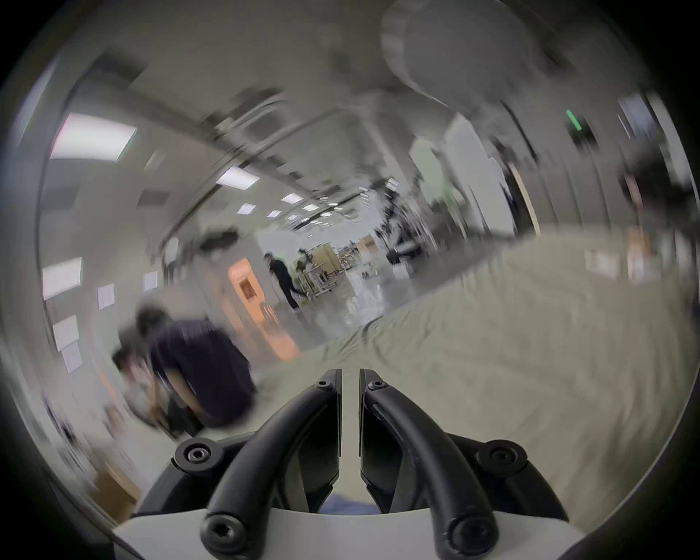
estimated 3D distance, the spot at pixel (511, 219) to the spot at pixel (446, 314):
2541 millimeters.
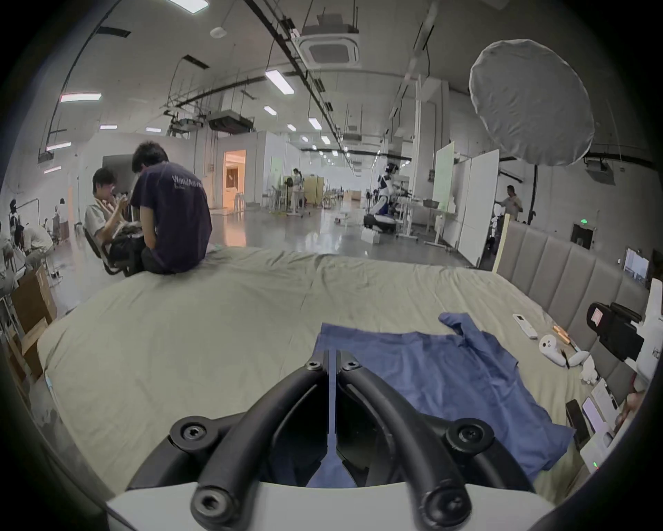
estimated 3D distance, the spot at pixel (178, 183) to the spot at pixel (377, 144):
7727 millimeters.
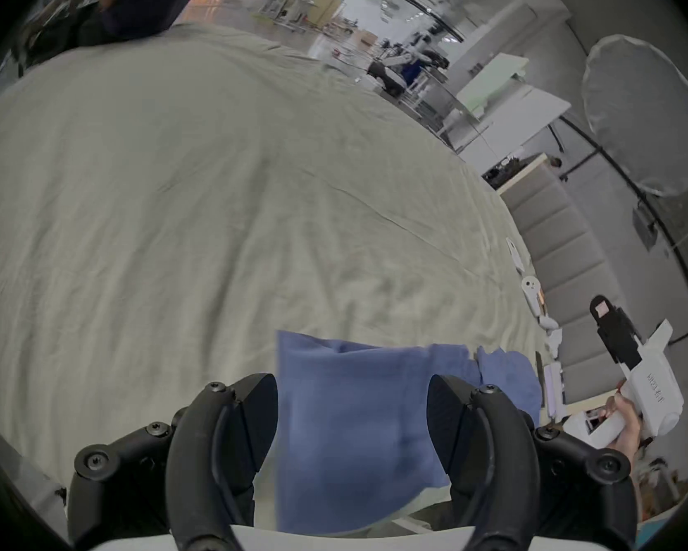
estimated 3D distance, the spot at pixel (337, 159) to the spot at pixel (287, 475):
385 millimeters.
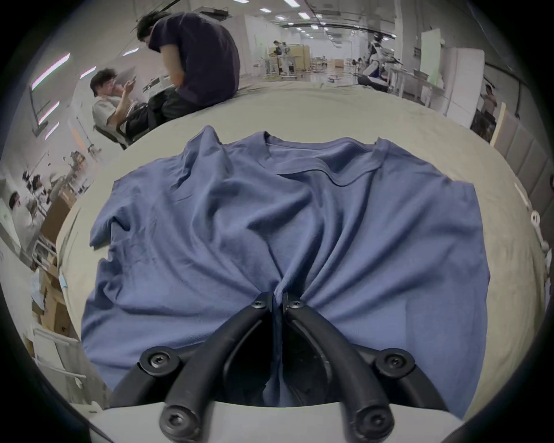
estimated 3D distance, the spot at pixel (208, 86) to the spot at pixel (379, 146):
627 millimeters.
